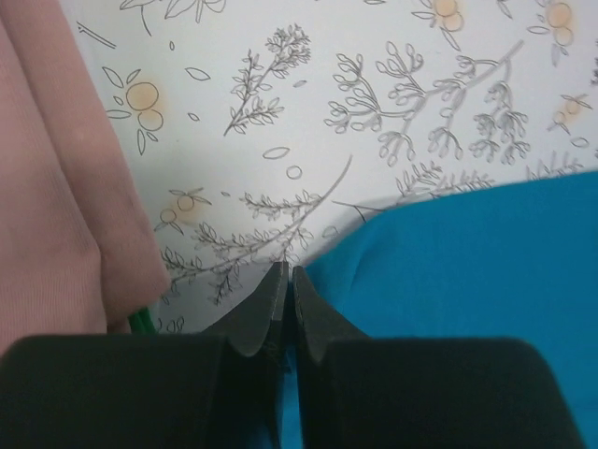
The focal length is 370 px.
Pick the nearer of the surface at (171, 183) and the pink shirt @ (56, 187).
The pink shirt @ (56, 187)

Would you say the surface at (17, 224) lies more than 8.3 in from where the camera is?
No

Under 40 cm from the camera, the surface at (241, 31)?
Yes

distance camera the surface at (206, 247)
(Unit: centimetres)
Around 15.5 cm

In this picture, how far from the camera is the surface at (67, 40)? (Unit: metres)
Around 0.103 m

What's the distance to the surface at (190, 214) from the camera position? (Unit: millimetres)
Around 154 mm

